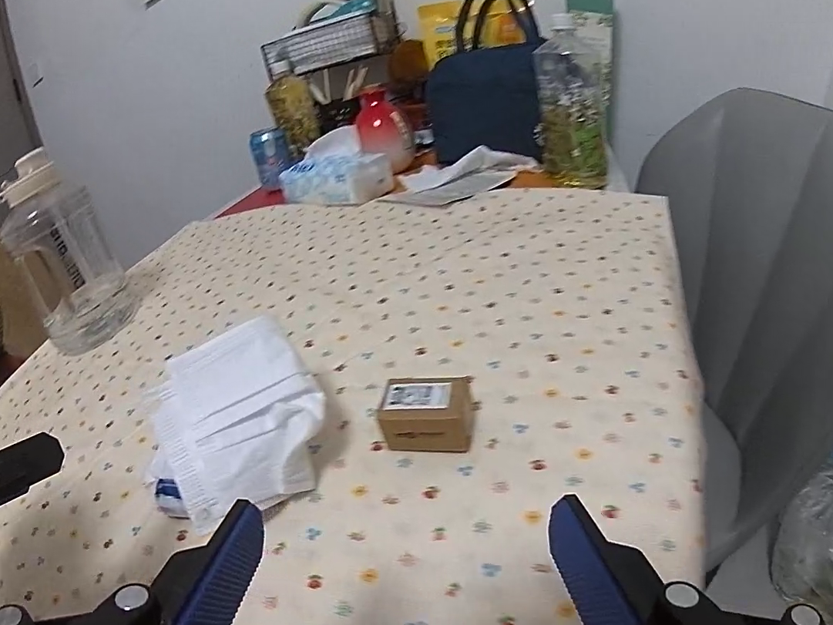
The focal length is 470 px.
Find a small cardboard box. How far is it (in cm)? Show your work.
Position in the image: (423, 413)
Opposite edges: (425, 378), (425, 450)
Apparent span = 450 − 378 = 72 px
Actual span ≈ 3.9 cm
Distance = focal length × actual span / apparent span = 470 × 3.9 / 72 = 25.5 cm
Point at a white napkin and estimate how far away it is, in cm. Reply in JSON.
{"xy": [239, 413], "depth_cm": 23.7}
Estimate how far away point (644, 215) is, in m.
0.46
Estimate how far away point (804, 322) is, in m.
0.41
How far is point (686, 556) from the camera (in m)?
0.18
